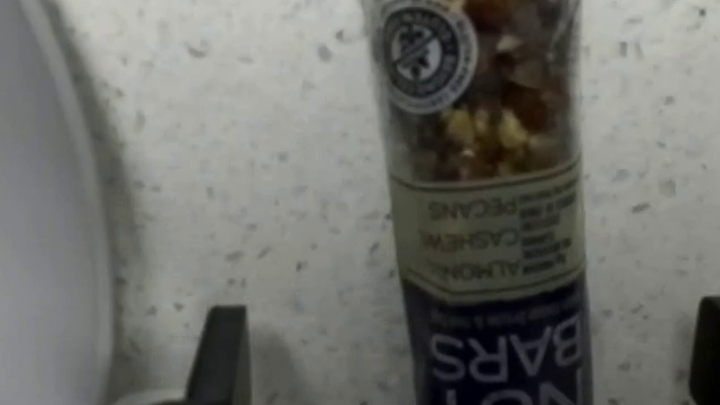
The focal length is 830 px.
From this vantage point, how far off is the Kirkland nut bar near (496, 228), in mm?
150
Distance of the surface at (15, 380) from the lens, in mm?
168
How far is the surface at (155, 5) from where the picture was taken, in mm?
150
